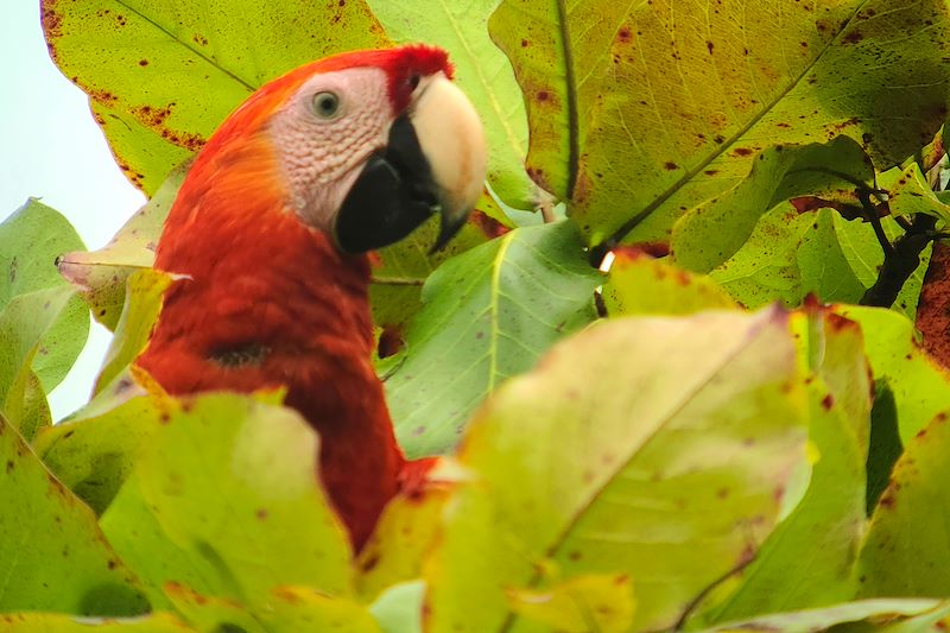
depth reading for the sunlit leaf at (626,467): 26.2 in
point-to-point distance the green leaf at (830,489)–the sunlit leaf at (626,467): 5.4 in
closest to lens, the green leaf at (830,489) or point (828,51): the green leaf at (830,489)
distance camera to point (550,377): 25.8 in
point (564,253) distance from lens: 40.4 in
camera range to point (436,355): 38.6 in
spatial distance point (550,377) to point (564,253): 14.9 in
